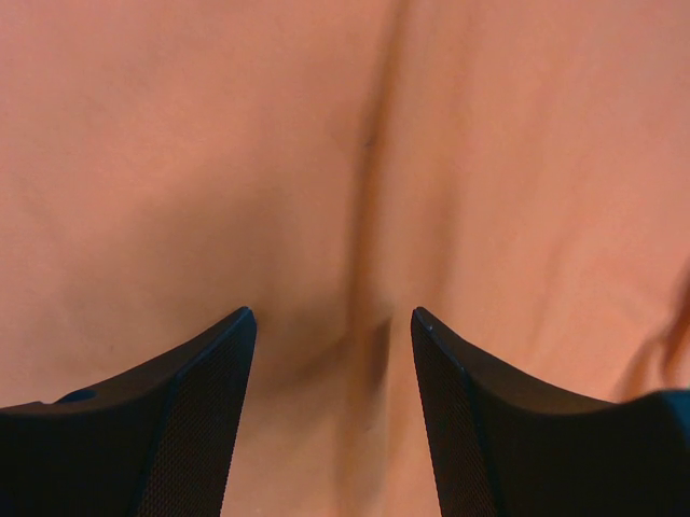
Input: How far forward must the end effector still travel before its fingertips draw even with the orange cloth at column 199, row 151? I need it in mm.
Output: Estimated 33 millimetres.
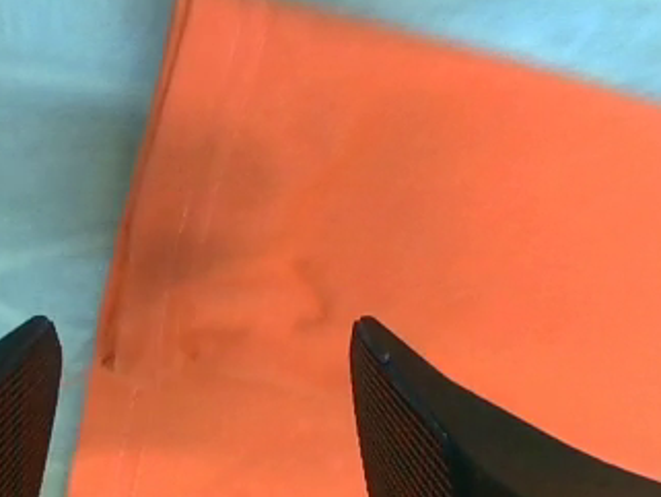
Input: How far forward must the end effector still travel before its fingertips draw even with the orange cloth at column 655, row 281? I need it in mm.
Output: Estimated 43 millimetres.
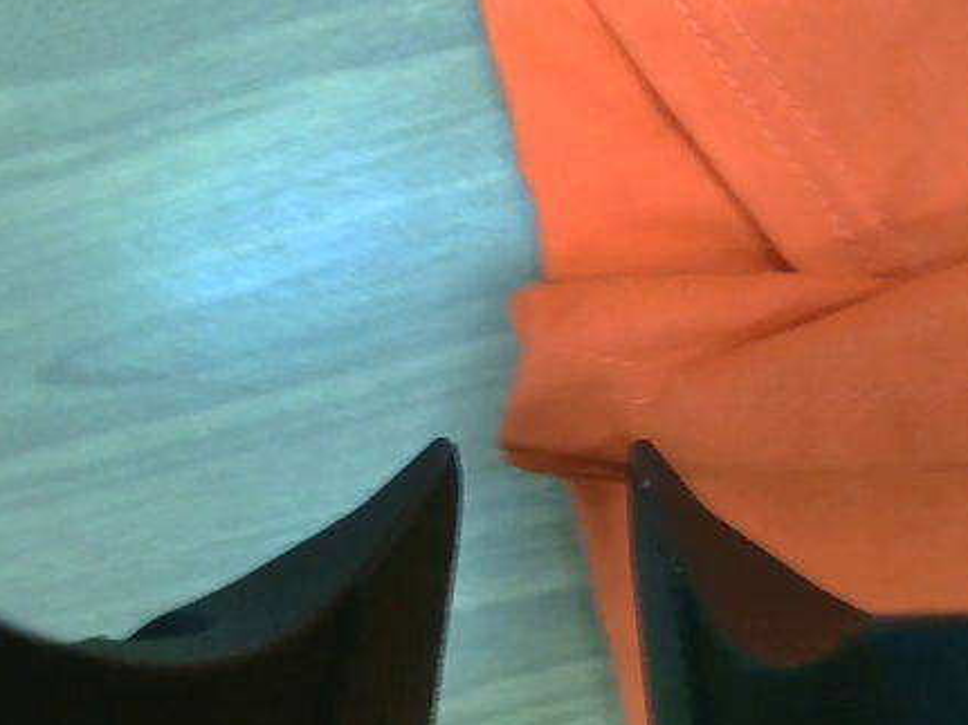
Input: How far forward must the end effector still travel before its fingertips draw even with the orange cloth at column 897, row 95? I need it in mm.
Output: Estimated 49 millimetres.
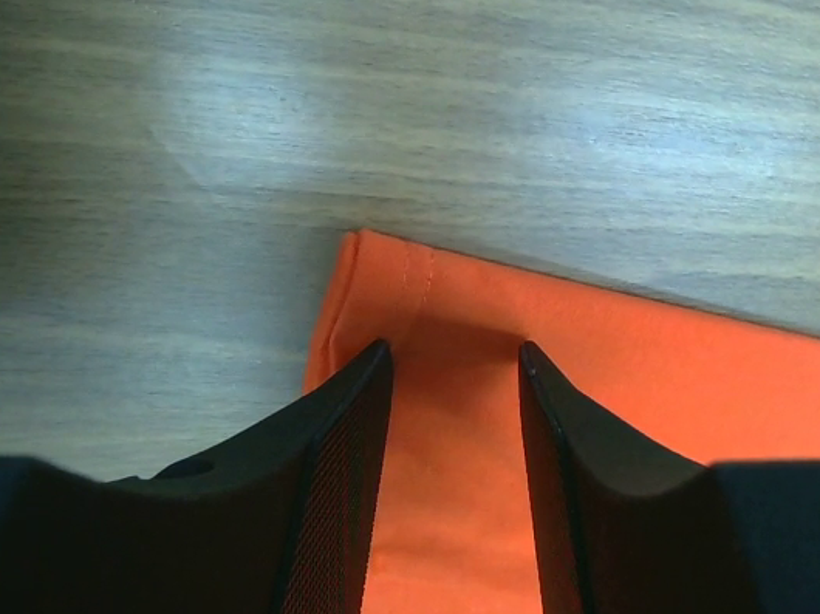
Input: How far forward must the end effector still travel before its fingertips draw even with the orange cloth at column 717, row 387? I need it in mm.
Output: Estimated 8 millimetres.
